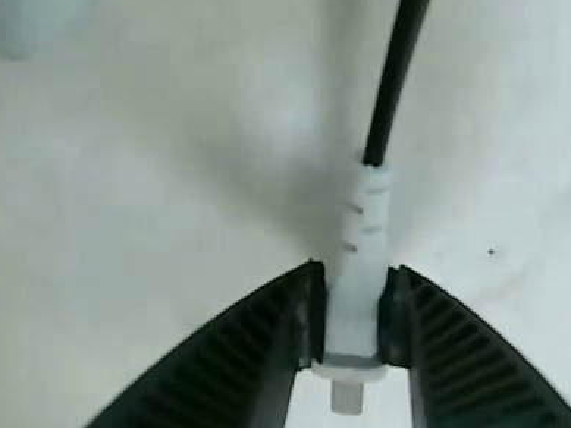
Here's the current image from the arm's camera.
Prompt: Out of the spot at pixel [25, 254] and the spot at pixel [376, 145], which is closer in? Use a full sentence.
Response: Weighing the spot at pixel [25, 254] against the spot at pixel [376, 145] for camera distance, the nearer is the spot at pixel [376, 145].

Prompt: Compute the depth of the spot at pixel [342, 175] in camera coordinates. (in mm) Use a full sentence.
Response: In camera coordinates, the spot at pixel [342, 175] has a depth of 123 mm.

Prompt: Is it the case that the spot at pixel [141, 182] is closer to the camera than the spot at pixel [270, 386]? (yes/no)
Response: no

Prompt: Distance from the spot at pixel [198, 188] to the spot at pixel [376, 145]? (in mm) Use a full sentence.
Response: The spot at pixel [376, 145] and the spot at pixel [198, 188] sit about 37 mm from each other.

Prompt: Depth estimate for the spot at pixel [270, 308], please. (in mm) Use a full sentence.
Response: The distance between the lens and the spot at pixel [270, 308] is 116 mm.

